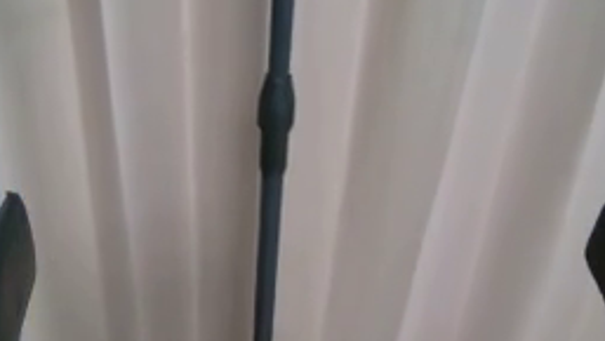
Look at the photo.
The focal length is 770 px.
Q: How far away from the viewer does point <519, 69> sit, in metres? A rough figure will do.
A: Maybe 0.95 metres.
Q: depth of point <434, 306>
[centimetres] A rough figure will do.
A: Close to 113 centimetres.
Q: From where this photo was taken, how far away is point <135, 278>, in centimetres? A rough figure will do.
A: Maybe 106 centimetres.
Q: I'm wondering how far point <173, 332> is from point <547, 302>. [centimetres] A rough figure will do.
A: Estimated: 56 centimetres.
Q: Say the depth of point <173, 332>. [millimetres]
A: About 1177 millimetres from the camera.
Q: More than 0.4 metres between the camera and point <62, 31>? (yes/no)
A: yes
